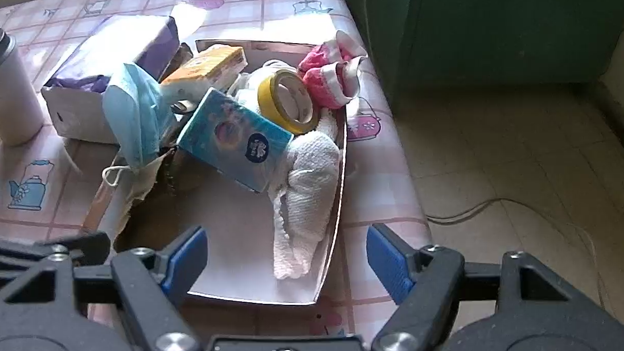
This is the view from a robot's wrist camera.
Query: Turning the picture 90 degrees anticlockwise into portrait, which half would hold the blue face mask, the bottom or top?
Result: bottom
Query: Pulling the blue face mask toward the side edge of the photo it's closest to: right or left?
Result: left
